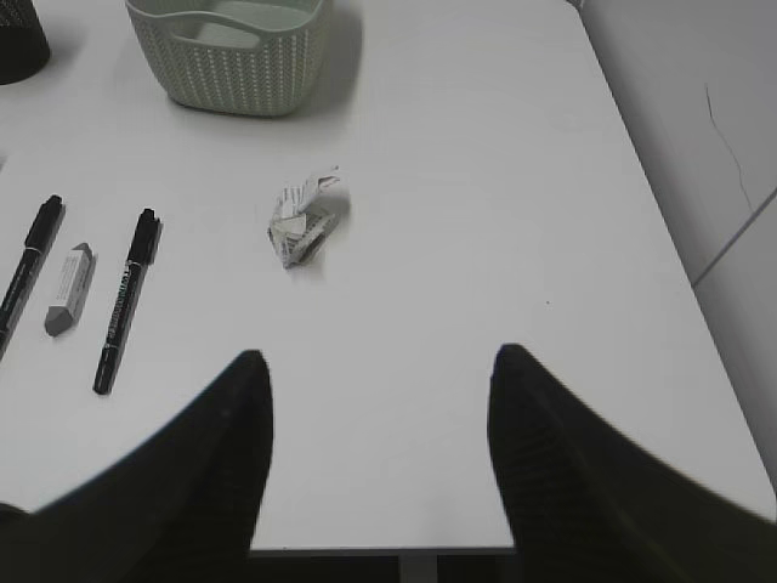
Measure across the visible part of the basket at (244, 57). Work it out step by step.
Physical size ≈ 13.4 cm
Edges: (147, 58), (322, 58)
Size in pixels = 322 − 147 = 175 px
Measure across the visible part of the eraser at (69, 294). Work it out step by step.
Physical size ≈ 6.2 cm
Edges: (56, 336), (86, 245)
Size in pixels = √((86 − 56)² + (336 − 245)²) = 96 px
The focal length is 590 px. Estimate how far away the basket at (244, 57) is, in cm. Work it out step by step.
Depth = focal length × physical size / size in pixels = 590 × 13.4 / 175 = 45.2 cm
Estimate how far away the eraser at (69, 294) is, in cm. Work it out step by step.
Depth = focal length × physical size / size in pixels = 590 × 6.2 / 96 = 38.1 cm
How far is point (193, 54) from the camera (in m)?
0.447
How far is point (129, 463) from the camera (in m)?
0.078
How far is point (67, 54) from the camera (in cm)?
53.4
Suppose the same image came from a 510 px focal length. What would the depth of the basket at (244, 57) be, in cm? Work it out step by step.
Depth = focal length × physical size / size in pixels = 510 × 13.4 / 175 = 39.1 cm
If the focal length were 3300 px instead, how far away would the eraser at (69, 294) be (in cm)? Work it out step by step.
Depth = focal length × physical size / size in pixels = 3300 × 6.2 / 96 = 213.1 cm
